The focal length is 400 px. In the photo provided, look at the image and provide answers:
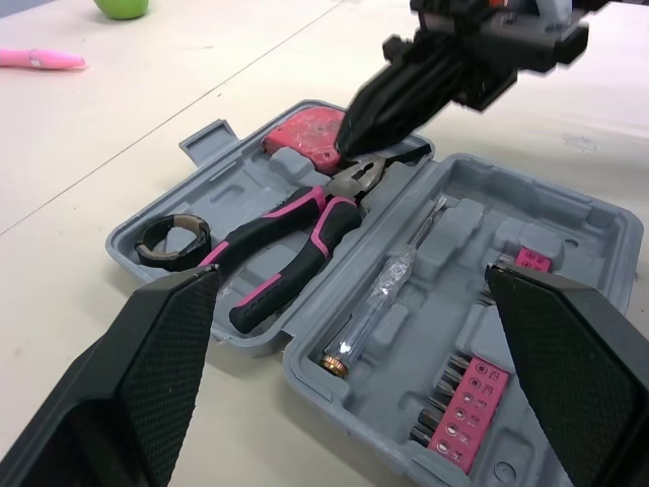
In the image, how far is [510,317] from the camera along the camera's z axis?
9.2 cm

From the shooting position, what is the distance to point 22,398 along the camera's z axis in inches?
7.75

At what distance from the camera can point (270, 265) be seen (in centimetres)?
22.7

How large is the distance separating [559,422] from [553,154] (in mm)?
281

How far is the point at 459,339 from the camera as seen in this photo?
189mm

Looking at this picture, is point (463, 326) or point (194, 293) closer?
point (194, 293)

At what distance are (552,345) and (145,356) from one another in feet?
0.24

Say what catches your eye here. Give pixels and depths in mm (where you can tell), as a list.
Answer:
- clear-handled screwdriver (380,293)
- pink tape measure (304,131): 304 mm

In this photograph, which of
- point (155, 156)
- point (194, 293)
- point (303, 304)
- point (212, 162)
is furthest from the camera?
point (155, 156)

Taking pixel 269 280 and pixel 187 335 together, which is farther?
pixel 269 280

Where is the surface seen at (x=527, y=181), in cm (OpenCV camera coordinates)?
(13.3, -4.1, 25.5)

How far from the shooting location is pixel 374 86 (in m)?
0.20

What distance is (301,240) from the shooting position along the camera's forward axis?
24.0 centimetres

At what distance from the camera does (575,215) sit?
23.8 cm

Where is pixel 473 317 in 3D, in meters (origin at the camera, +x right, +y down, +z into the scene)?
(0.075, 0.036, 0.197)

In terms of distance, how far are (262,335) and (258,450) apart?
5.0 cm

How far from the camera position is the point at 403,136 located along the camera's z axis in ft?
0.67
